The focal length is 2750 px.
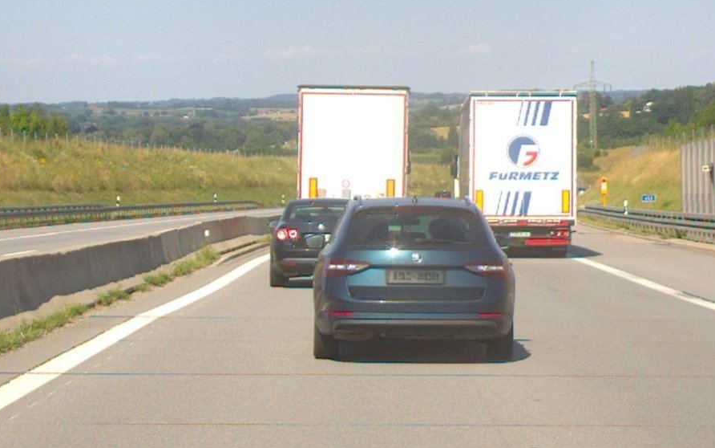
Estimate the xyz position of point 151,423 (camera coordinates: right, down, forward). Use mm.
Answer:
(-1322, 1270, 17616)

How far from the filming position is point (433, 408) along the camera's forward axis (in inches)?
751

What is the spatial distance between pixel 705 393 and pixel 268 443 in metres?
5.30

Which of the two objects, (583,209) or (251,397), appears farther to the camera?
(583,209)

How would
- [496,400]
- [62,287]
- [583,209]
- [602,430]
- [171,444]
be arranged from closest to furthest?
[171,444] → [602,430] → [496,400] → [62,287] → [583,209]

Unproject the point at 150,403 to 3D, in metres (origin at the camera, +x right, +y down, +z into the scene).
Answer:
(-1.45, 1.24, 19.18)

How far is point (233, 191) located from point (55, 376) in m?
39.6

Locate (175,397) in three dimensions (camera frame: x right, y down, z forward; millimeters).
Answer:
(-1324, 1255, 20037)

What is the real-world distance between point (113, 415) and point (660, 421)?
3633mm

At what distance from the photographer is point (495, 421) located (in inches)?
706

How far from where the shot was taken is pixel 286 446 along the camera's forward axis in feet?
53.1

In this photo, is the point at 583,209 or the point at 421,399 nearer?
the point at 421,399

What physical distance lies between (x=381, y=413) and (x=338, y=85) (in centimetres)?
4486

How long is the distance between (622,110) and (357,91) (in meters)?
6.27

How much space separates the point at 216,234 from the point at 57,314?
27458mm

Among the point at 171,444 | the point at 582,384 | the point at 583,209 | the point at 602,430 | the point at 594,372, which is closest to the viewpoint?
the point at 171,444

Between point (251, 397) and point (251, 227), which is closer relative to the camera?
point (251, 397)

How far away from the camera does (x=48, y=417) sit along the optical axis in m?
18.2

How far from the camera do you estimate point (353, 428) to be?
57.6 ft

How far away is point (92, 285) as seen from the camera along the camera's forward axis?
34058 mm

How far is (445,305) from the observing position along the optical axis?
2241cm

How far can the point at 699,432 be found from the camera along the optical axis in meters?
17.5

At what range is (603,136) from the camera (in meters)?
64.0
